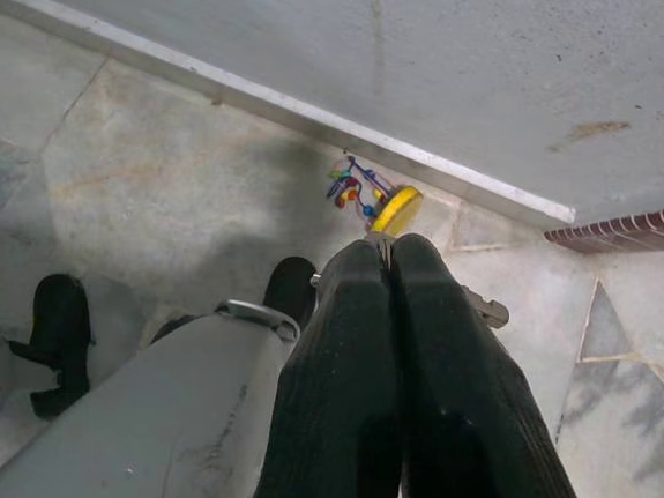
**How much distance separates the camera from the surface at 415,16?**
Close to 323 millimetres.

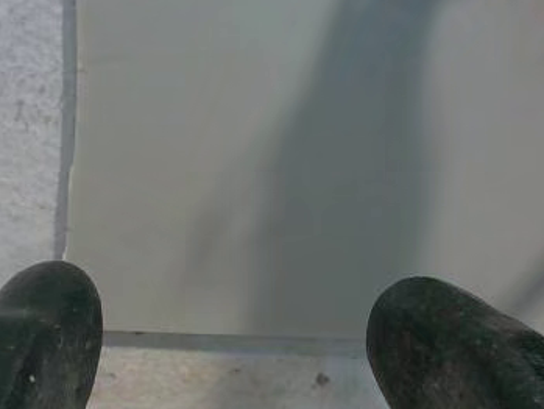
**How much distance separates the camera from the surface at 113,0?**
Close to 181 millimetres.

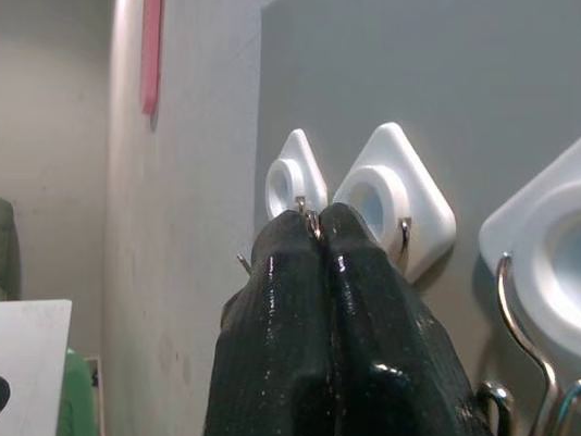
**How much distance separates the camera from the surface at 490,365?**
Close to 93 millimetres.

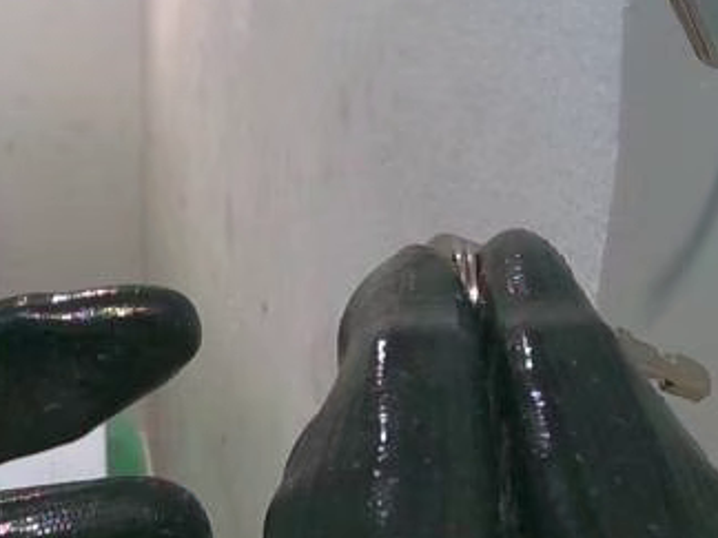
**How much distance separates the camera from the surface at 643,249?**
Close to 205 millimetres.

